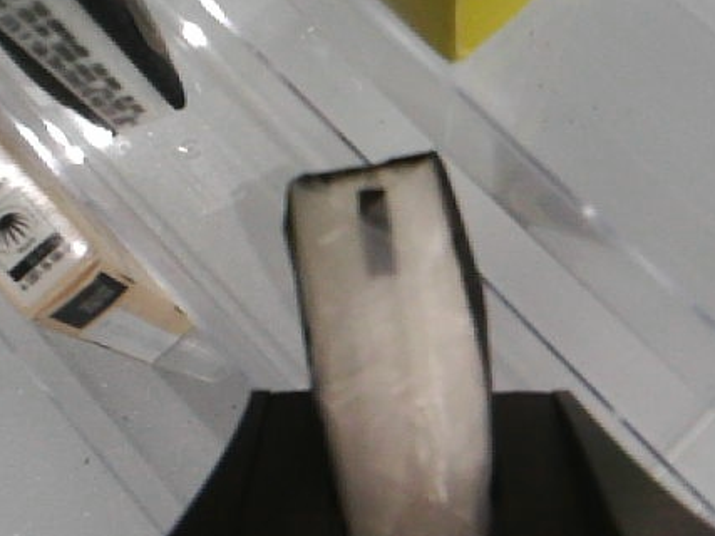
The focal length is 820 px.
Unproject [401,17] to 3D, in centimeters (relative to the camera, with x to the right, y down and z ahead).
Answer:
(0.8, -4.3, 14.1)

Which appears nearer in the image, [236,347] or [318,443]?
[318,443]

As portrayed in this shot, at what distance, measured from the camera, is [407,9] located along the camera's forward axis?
0.136 metres

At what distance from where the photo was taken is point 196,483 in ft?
0.907

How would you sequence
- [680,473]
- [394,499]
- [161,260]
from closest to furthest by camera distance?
[394,499] → [680,473] → [161,260]

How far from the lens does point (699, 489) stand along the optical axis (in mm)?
264

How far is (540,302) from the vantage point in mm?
281

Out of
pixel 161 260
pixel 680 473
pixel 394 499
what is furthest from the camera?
pixel 161 260

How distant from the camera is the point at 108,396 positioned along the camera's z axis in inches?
11.22

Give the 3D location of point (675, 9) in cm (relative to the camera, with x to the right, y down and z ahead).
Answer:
(11.9, -9.7, 30.1)

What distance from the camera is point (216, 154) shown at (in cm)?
29.7

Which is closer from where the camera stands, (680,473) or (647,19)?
(680,473)

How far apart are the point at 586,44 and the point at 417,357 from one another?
0.242m

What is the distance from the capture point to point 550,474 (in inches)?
3.72

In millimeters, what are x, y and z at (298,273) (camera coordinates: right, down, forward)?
(-7, 1, 97)

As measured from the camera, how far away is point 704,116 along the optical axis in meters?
0.291

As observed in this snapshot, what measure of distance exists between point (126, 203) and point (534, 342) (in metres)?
0.150

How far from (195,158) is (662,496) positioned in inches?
9.33

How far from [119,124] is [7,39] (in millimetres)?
48

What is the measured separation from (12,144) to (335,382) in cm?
15.5

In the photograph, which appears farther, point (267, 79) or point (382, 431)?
point (267, 79)

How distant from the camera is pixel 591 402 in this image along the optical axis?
27.2 centimetres
